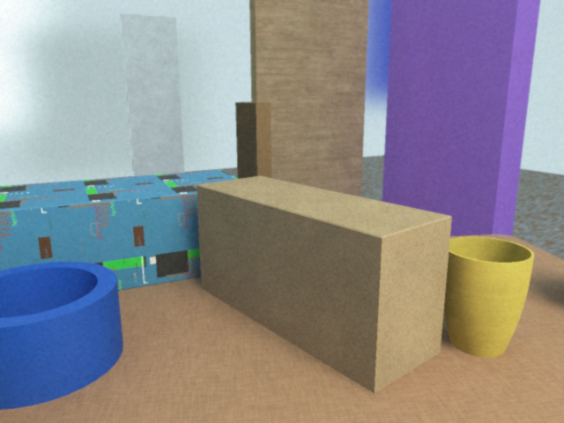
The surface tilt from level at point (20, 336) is 90°.
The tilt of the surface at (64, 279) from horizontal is 90°.
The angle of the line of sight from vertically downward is 76°.
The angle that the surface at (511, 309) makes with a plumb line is 8°.
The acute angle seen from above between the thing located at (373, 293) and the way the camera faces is 40°.
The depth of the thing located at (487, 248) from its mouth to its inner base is 61 mm.
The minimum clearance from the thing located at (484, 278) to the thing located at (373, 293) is 5 mm.
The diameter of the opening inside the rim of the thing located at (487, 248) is 50 mm.
